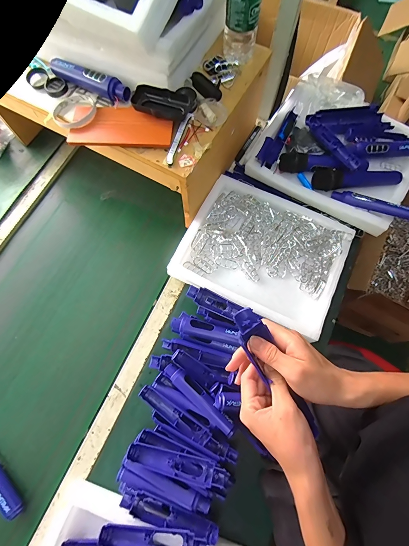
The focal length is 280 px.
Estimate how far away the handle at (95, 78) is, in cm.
54.4
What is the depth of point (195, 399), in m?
0.522
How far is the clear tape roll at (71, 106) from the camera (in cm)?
53.1
